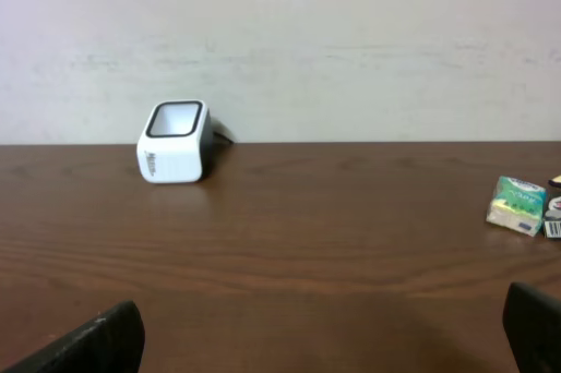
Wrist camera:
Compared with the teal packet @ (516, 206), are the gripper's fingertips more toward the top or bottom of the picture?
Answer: The gripper's fingertips are closer to the bottom edge than the teal packet @ (516, 206).
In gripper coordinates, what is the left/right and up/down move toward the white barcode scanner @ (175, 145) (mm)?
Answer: It's 190 millimetres left and 67 millimetres down.
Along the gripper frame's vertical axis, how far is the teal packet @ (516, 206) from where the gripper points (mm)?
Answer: You'd move 99 millimetres down.
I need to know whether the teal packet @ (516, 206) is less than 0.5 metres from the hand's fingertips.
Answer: yes
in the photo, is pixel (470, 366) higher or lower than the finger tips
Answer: Pixel (470, 366) is lower in the photo.
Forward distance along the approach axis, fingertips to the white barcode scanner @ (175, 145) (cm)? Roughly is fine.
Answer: 39 centimetres or so.
